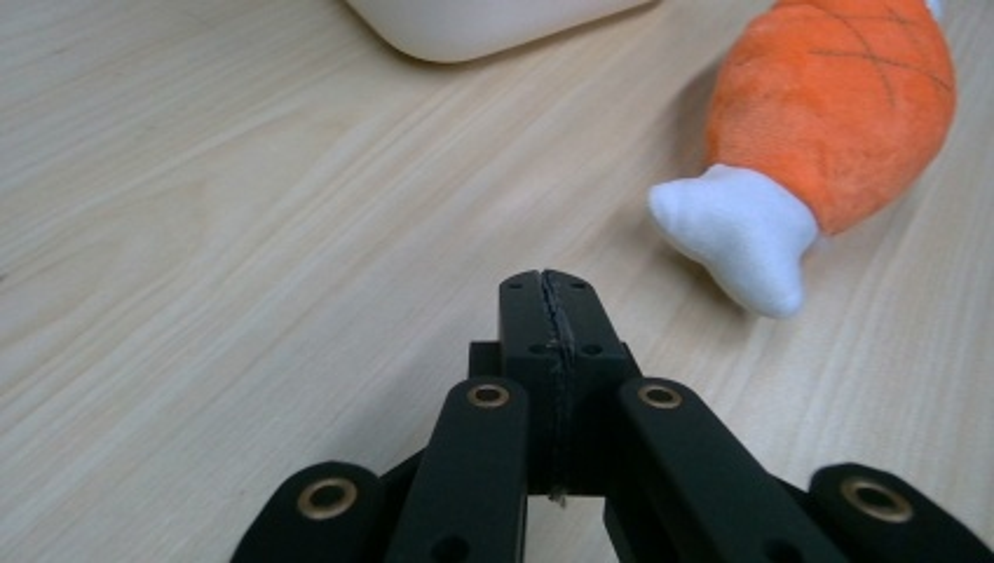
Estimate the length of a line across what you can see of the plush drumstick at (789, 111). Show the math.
True size: about 7.0 cm
Opposite edges: (728, 57), (890, 199)
Size in pixels = sqrt((890 - 728)^2 + (199 - 57)^2) = 215 px
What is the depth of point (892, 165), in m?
0.151
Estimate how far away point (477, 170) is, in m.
0.181
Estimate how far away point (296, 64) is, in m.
0.201
